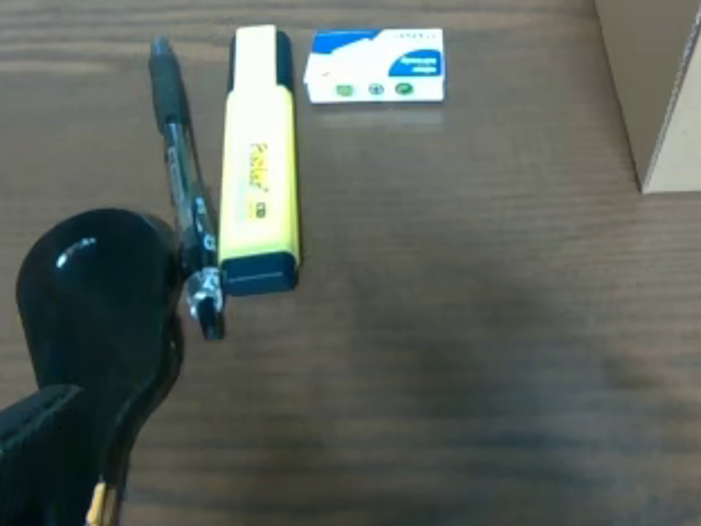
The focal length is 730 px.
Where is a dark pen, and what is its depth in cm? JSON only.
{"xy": [167, 88], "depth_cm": 28.3}
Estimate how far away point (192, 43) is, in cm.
31.2
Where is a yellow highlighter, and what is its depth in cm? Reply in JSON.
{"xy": [257, 169], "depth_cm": 24.9}
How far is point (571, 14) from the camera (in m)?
0.317
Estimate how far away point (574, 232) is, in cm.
24.8
